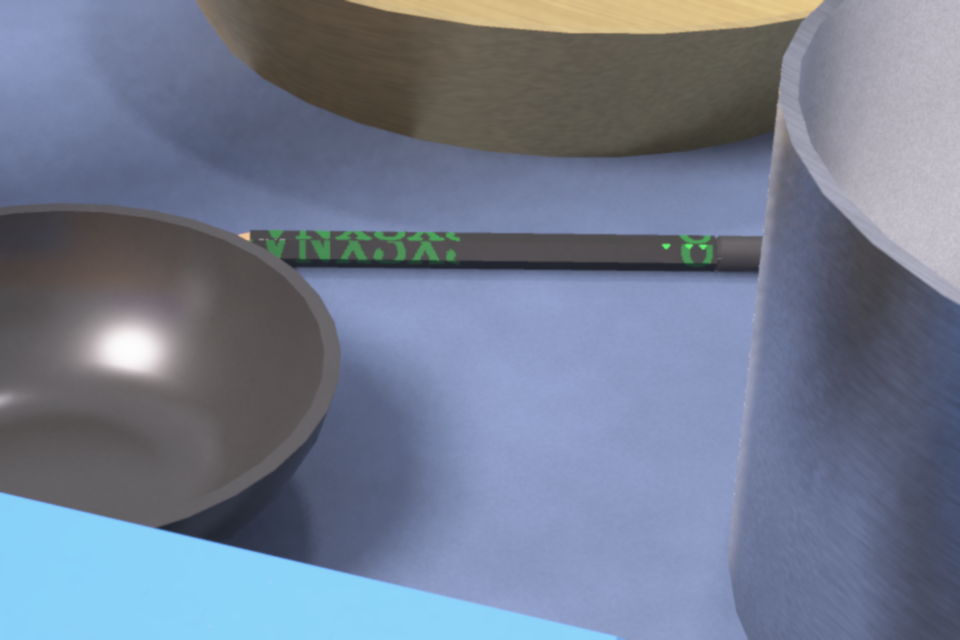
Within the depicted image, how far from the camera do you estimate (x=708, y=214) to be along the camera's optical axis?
0.482m

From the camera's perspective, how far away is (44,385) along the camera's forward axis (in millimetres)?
404

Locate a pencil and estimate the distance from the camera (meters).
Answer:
(511, 250), 0.453 meters

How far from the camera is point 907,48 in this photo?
383 millimetres

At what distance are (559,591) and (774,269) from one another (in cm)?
7.7

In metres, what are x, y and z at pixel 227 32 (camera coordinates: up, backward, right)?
(0.073, -0.525, -0.064)

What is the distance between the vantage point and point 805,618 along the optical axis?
33.4 cm

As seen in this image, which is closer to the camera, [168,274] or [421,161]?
[168,274]

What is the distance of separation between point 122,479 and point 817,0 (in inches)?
10.89

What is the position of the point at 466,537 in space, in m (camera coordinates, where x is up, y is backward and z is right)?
(-0.040, -0.380, -0.002)

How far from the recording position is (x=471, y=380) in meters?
0.422

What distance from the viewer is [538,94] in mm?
479

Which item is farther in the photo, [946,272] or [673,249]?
[673,249]

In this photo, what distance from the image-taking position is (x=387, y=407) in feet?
1.355

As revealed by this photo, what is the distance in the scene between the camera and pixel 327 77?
0.500m

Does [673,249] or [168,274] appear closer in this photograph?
[168,274]

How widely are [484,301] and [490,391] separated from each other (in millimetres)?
33

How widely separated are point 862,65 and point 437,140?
15.2 centimetres
